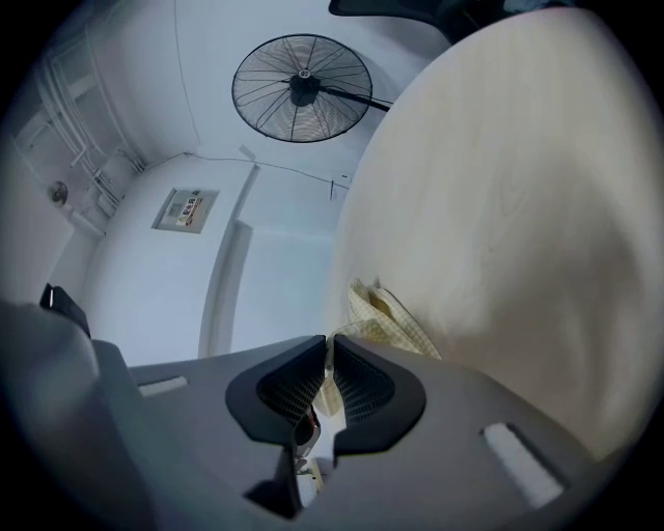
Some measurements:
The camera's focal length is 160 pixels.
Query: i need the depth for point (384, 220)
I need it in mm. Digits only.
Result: 273
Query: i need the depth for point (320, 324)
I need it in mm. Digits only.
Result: 1079
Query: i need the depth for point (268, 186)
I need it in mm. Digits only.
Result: 1268
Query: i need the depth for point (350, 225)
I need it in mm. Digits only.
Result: 481
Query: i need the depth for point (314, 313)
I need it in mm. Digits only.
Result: 1101
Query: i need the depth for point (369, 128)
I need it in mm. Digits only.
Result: 1033
